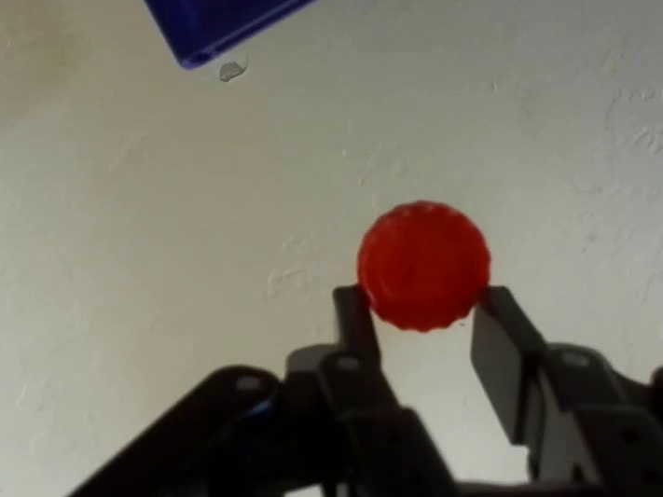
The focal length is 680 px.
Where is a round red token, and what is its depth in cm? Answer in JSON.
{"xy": [423, 263], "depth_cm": 16.2}
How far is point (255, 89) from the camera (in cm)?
34.7
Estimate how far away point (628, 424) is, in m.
0.099
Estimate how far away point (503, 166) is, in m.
0.349
